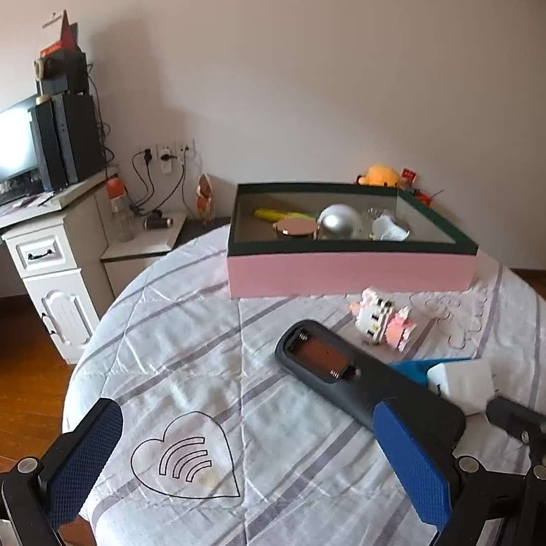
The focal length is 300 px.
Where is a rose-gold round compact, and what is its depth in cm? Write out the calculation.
Position in the image: (289, 227)
Opposite edges: (274, 228), (319, 227)
Size in pixels = √((319 - 274)² + (228 - 227)²) = 45 px
True size ≈ 4.6 cm
Depth = focal length × true size / size in pixels = 300 × 4.6 / 45 = 30.7 cm
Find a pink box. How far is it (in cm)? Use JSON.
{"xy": [437, 258], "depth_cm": 26.6}
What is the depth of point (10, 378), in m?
1.146
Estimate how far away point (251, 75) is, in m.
0.982
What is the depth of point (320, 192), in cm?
45.1
